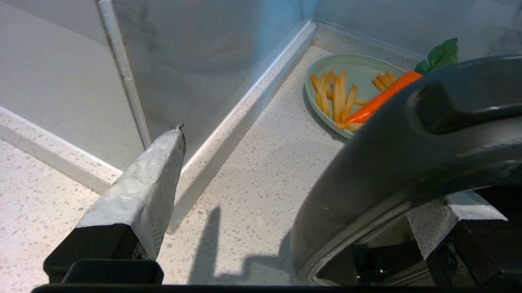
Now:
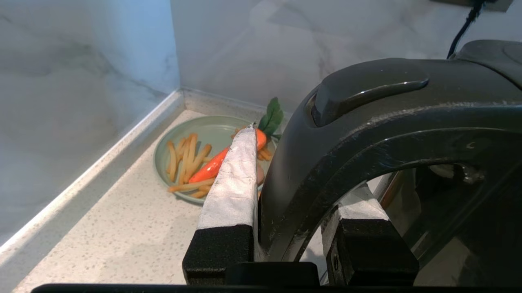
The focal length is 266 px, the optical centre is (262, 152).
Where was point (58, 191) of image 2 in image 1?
[230, 108]
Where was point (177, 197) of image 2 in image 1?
[332, 137]
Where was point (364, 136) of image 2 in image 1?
on the gripper
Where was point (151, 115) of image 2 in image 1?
[293, 43]
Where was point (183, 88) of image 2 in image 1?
[317, 19]
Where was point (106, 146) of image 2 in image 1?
[263, 68]
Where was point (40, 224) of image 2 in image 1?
[220, 140]
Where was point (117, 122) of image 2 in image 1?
[275, 42]
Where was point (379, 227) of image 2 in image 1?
on the gripper
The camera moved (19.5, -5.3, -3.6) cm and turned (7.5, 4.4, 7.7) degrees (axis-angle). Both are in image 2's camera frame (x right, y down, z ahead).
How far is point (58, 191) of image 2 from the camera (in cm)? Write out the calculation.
Match in image 1: (230, 108)
Lens distortion: small
Without the rotation = (230, 108) rotated by (-7.5, -4.4, -7.7) degrees = (206, 149)
Disparity in x = 206 - 58 = 148 px
Pixels from centre = 206 - 262 = -56 px
Depth = (focal length · move right - pixels from centre · move ahead) / disparity = (266 · 19.5 - (-56) · (-3.6)) / 148 = (5187 - 201.6) / 148 = 4985.4 / 148 = 33.7 cm
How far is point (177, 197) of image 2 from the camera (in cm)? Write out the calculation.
Match in image 1: (332, 137)
Lens distortion: small
Without the rotation = (332, 137) rotated by (-7.5, -4.4, -7.7) degrees = (310, 164)
Disparity in x = 310 - 177 = 133 px
Pixels from centre = 310 - 262 = 48 px
Depth = (focal length · move right - pixels from centre · move ahead) / disparity = (266 · 19.5 - 48 · (-3.6)) / 133 = (5187 - (-172.8)) / 133 = 5359.8 / 133 = 40.3 cm
